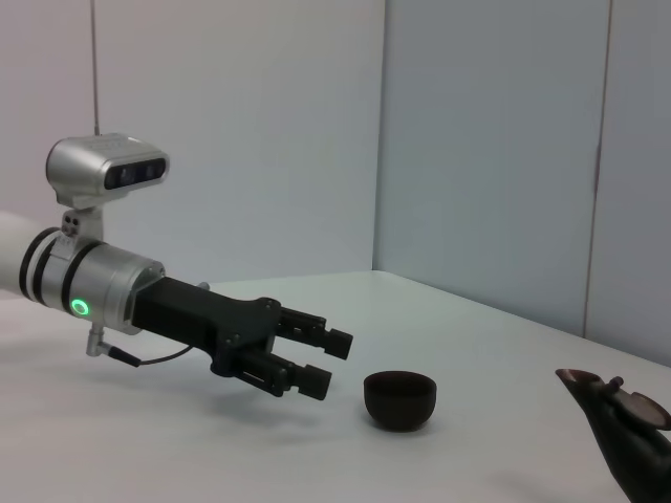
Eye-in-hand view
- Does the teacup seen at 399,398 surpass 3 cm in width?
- Yep.
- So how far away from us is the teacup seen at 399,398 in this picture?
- 0.416 m.
